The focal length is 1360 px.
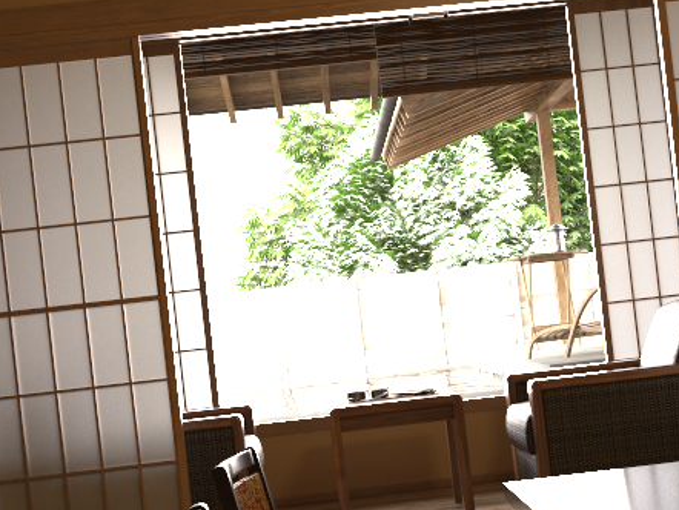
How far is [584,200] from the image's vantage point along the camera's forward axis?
19772 millimetres

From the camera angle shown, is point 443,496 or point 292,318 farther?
point 292,318

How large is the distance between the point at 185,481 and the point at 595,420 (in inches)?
62.9

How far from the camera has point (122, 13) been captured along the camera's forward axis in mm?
4949

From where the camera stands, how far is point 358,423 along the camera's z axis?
5462mm

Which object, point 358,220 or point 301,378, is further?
point 358,220

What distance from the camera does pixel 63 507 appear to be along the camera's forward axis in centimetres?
778

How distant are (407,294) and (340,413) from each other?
729 cm

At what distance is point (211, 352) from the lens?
6576 millimetres

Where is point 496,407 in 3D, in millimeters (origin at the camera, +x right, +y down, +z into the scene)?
(765, 743, 6562)

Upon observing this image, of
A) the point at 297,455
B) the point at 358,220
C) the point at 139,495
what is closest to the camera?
the point at 297,455

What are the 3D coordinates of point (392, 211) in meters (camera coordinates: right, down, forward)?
(0.70, -0.57, 17.95)

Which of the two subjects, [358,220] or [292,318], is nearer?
[292,318]

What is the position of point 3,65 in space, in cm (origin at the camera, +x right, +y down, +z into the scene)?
(-120, -68, 498)

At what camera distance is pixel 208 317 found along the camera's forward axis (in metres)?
6.58

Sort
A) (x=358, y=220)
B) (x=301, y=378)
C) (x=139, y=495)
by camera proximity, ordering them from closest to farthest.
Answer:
(x=139, y=495), (x=301, y=378), (x=358, y=220)

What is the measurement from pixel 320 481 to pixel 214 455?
1408 millimetres

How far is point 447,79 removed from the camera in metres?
6.72

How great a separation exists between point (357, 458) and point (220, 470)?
11.9 ft

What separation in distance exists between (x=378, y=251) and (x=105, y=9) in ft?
38.5

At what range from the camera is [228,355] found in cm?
1265

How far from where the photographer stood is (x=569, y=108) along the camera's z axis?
11.3 m

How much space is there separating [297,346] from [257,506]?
9.36 metres
